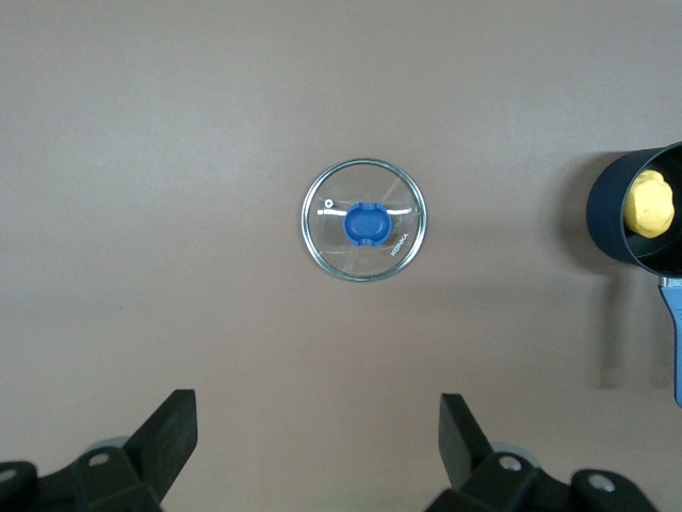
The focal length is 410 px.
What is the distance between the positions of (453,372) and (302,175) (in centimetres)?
36.5

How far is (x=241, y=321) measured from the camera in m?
0.60

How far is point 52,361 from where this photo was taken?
604 mm

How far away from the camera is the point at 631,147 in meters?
0.57

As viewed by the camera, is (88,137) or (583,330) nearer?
(88,137)

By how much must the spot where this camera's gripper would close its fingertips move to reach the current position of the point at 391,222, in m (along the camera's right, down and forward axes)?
(0.077, -0.116, 0.417)

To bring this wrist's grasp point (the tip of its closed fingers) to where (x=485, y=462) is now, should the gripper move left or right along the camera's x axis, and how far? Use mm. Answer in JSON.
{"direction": "right", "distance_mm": 48}

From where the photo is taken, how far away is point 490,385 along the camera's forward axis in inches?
24.54

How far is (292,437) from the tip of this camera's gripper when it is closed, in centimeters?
51.6

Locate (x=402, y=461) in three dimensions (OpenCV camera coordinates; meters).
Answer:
(0.090, 0.313, 0.640)

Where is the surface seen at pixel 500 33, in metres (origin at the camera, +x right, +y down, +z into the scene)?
(0.207, -0.301, 0.543)

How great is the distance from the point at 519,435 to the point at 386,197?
42.3cm

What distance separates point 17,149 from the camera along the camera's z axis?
1.813 ft

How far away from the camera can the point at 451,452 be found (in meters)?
0.14

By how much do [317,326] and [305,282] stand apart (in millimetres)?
69

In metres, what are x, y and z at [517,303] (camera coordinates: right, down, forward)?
(0.254, 0.063, 0.604)

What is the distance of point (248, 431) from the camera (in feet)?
2.06

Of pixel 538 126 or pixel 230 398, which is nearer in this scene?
pixel 538 126

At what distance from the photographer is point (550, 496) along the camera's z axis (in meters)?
0.10

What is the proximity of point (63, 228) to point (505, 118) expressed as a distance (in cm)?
63.1

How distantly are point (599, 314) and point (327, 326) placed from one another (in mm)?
404

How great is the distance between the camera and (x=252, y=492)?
64.5 centimetres

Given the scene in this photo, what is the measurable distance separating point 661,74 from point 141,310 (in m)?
0.79

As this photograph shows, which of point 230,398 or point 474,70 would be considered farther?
point 230,398

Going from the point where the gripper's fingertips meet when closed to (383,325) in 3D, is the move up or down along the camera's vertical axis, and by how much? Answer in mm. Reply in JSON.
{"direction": "down", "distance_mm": 33}
